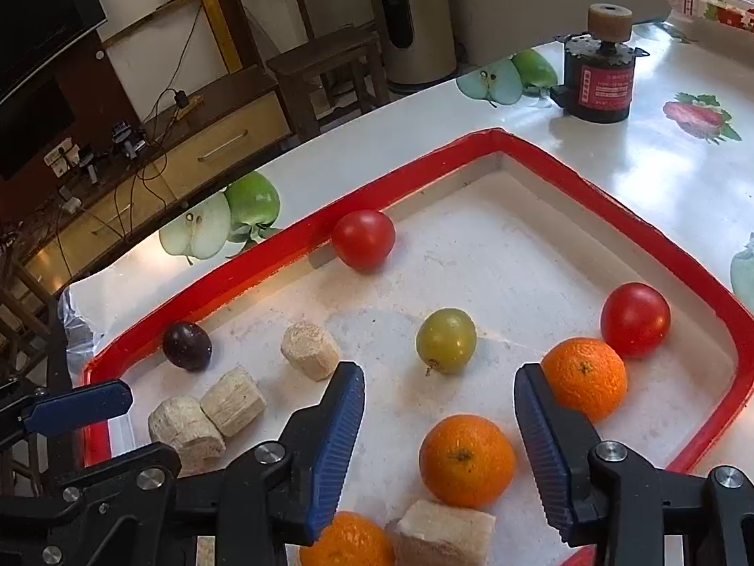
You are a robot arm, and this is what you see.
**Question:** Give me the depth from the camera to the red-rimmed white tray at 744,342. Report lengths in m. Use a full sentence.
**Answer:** The camera sees the red-rimmed white tray at 744,342 at a depth of 0.149 metres.

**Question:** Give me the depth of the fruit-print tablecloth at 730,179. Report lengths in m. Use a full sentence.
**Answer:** The camera sees the fruit-print tablecloth at 730,179 at a depth of 0.242 metres.

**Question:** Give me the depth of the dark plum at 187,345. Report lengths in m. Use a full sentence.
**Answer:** The camera sees the dark plum at 187,345 at a depth of 0.187 metres.

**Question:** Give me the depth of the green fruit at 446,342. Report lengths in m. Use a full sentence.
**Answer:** The camera sees the green fruit at 446,342 at a depth of 0.171 metres.

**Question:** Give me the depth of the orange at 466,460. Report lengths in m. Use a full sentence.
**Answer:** The camera sees the orange at 466,460 at a depth of 0.130 metres.

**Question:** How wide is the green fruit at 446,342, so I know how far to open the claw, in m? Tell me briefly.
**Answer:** The green fruit at 446,342 is roughly 0.026 metres across.

